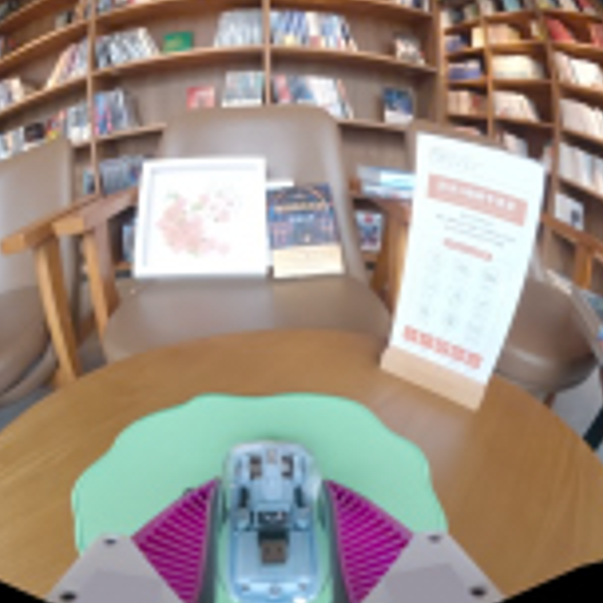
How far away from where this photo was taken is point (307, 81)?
1.446 metres

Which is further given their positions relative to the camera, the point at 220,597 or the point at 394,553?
the point at 220,597

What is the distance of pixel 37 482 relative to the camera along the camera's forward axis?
178mm

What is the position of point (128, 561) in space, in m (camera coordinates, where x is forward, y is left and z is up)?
(0.070, 0.050, -0.074)

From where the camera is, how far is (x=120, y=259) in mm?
1833

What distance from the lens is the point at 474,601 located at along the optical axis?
52 mm

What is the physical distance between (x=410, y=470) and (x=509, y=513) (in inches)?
3.52

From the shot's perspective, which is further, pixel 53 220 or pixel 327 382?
pixel 53 220

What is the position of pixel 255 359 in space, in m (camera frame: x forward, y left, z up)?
(0.334, 0.044, -0.055)

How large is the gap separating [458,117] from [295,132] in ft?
9.669

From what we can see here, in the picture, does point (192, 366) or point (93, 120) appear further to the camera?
point (93, 120)

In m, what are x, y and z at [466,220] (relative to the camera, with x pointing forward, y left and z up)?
(0.247, -0.129, 0.067)

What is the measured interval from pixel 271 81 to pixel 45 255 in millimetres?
1376

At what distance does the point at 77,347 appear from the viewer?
66.0 centimetres

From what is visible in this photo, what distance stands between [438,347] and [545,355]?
0.422 m

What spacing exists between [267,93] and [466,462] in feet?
5.512

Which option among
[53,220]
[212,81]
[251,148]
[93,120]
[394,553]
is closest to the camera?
[394,553]

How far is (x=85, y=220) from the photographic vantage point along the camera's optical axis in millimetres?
512

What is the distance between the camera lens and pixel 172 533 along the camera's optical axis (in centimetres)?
9.2

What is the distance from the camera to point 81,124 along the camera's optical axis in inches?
54.10

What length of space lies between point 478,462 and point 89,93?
197.5cm

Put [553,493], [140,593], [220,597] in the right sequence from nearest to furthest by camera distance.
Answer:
[140,593]
[220,597]
[553,493]

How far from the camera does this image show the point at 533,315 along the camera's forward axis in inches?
26.68
